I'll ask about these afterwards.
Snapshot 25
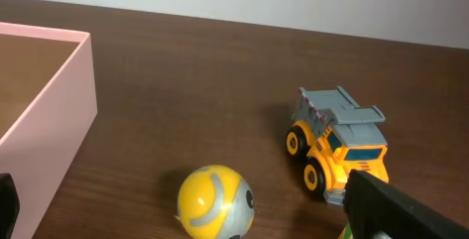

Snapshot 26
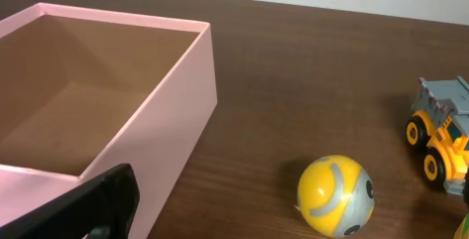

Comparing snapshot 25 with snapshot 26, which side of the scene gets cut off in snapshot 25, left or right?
left
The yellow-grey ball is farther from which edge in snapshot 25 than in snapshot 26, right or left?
right
